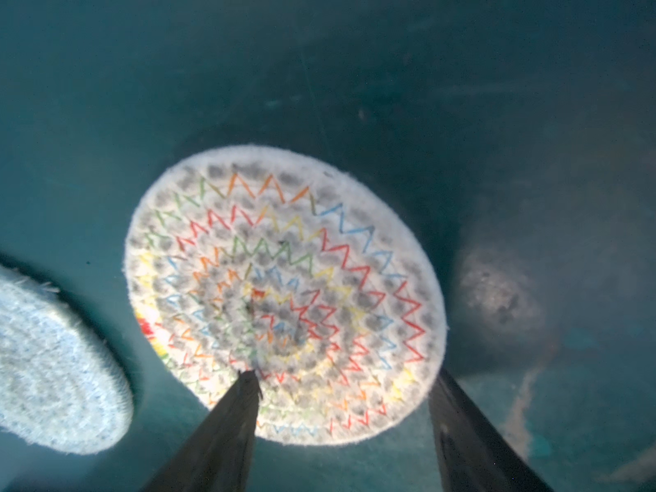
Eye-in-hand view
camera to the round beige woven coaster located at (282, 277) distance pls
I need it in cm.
7.9 cm
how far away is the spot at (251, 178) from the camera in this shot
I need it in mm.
68 mm
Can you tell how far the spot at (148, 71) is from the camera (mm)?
71 mm
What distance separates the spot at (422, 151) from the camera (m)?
0.066 m
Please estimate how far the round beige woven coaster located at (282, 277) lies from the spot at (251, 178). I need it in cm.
2.7 cm
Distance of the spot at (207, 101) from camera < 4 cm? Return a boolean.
false
